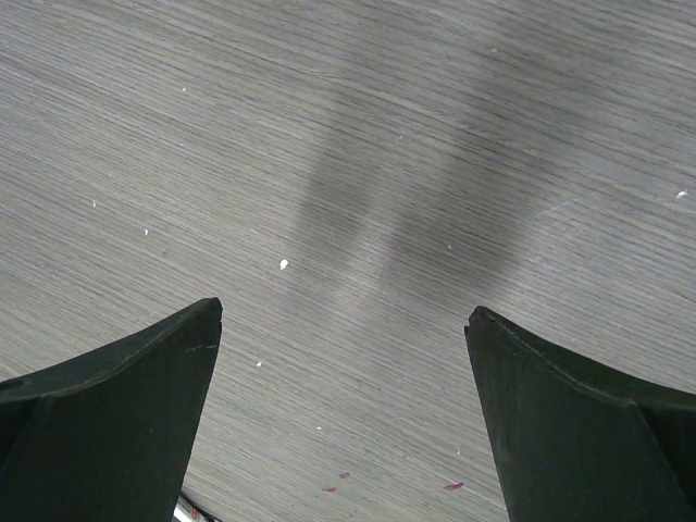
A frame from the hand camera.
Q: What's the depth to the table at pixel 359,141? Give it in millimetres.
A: 190
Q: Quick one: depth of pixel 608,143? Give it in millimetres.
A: 167
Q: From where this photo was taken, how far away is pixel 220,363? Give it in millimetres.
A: 244
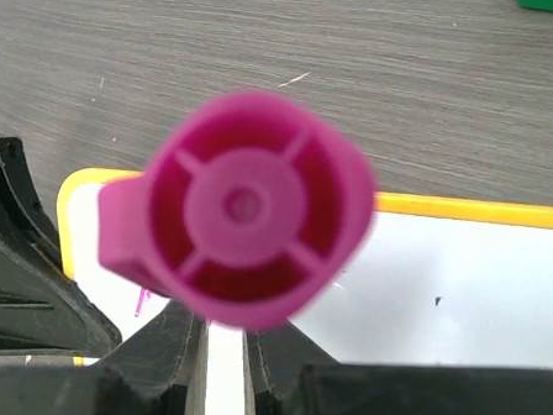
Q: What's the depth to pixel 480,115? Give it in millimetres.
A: 308
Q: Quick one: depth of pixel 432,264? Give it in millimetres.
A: 159
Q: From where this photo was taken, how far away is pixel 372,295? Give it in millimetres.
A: 168
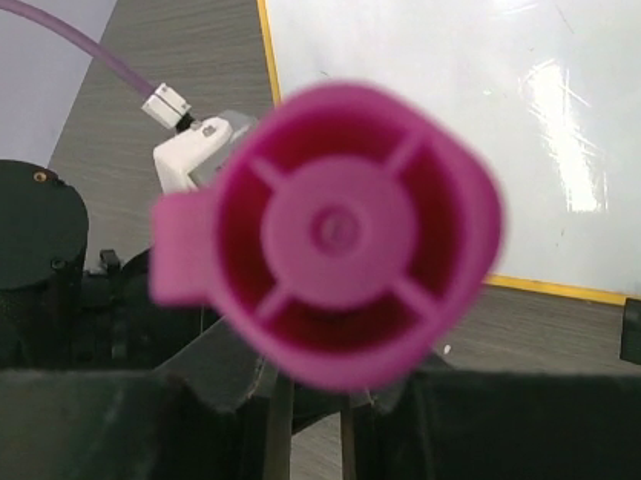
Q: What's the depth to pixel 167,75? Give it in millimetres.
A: 629
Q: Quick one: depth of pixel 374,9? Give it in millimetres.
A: 303
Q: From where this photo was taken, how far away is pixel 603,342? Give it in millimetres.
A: 297
